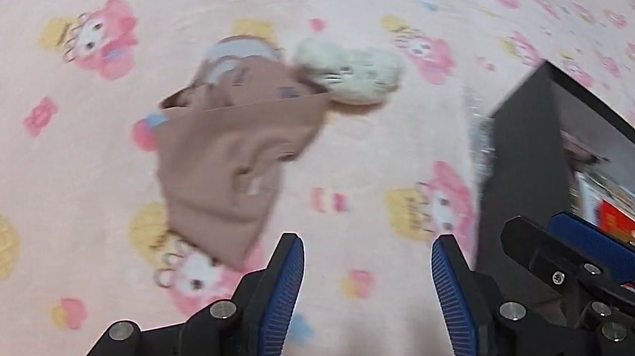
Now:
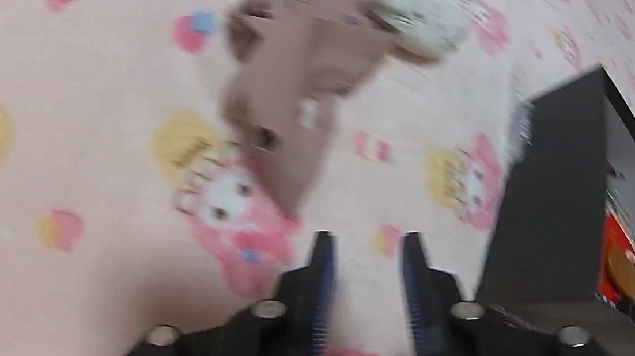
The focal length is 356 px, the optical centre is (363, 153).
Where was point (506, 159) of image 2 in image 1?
[473, 178]
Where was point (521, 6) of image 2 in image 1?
[464, 26]
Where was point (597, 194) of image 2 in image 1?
[561, 187]
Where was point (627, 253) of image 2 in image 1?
[634, 233]
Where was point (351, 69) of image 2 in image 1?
[291, 135]
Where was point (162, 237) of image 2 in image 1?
[151, 310]
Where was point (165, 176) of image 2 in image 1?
[145, 259]
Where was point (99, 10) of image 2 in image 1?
[69, 128]
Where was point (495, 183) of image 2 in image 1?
[466, 205]
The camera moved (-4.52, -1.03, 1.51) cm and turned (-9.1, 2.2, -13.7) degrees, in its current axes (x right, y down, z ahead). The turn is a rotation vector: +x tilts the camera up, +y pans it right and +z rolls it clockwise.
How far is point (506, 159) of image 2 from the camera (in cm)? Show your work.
Same point in image 1: (473, 178)
Lens distortion: too large to triangulate
Depth by eye ≈ 31.8 cm
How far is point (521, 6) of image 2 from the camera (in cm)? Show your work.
Same point in image 1: (464, 26)
Lens distortion: too large to triangulate
Depth by eye ≈ 41.8 cm
